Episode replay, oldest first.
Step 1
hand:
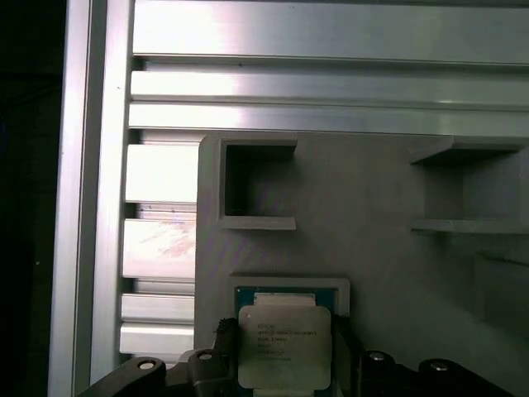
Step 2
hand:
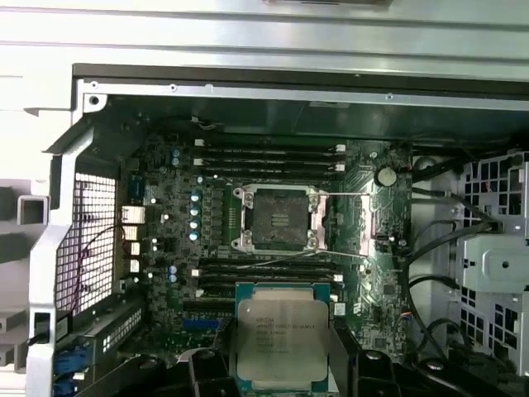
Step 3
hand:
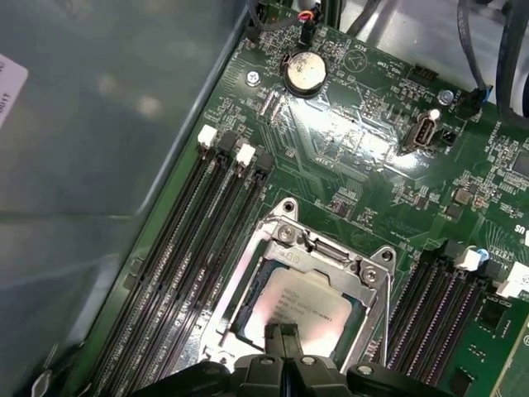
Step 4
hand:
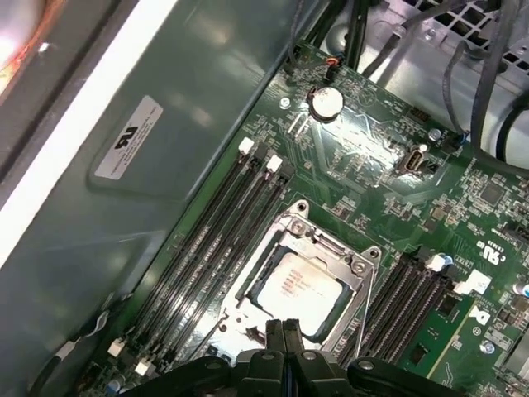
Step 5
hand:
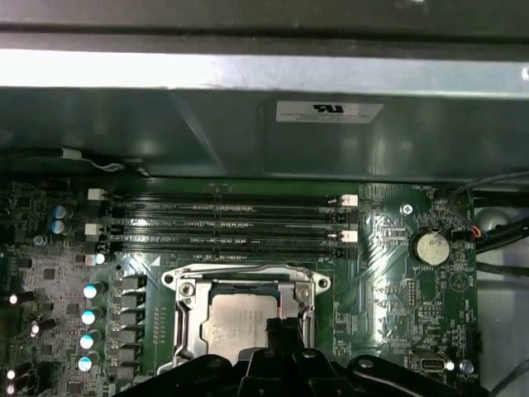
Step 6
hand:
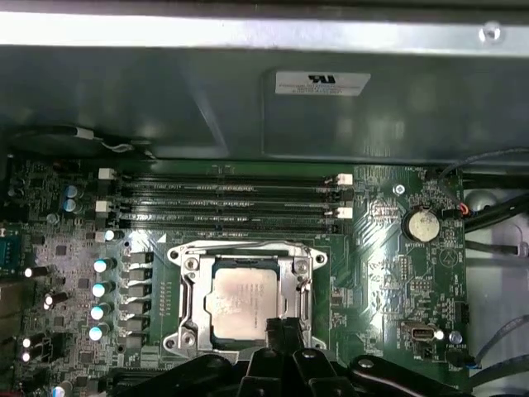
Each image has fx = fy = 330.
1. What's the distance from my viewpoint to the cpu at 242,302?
20cm.
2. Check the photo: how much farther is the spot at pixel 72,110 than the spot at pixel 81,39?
8cm.
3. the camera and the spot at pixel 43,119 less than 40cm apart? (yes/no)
Yes.
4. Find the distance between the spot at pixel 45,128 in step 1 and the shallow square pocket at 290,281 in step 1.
116cm.
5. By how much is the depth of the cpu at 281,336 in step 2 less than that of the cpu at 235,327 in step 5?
4cm.
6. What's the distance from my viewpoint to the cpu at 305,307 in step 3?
16cm.
